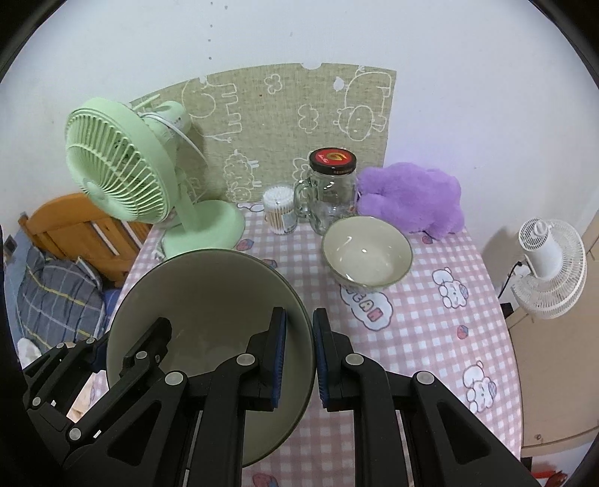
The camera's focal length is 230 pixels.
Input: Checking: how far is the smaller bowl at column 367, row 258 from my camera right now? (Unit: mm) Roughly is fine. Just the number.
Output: 346
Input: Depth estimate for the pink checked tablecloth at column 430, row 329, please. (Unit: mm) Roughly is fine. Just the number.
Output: 286
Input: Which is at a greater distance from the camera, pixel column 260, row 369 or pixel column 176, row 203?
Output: pixel column 176, row 203
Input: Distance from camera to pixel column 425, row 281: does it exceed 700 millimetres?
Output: Nope
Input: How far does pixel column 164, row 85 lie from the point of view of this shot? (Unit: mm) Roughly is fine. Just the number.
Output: 276
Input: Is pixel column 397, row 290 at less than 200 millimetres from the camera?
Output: Nope
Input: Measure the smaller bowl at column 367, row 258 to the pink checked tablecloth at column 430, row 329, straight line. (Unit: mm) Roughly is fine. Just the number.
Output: 149
